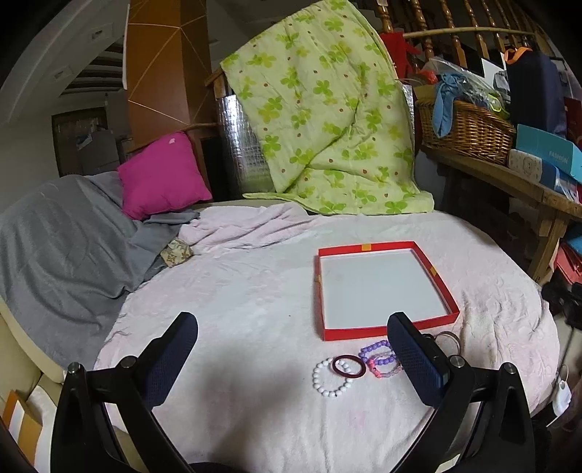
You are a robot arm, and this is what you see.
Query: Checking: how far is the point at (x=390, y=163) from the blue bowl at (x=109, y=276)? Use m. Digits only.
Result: Not visible
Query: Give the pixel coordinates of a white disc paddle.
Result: No white disc paddle in view
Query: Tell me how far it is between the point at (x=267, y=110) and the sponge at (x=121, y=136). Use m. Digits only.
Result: Not found
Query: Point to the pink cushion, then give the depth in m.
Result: (x=162, y=178), 0.763m
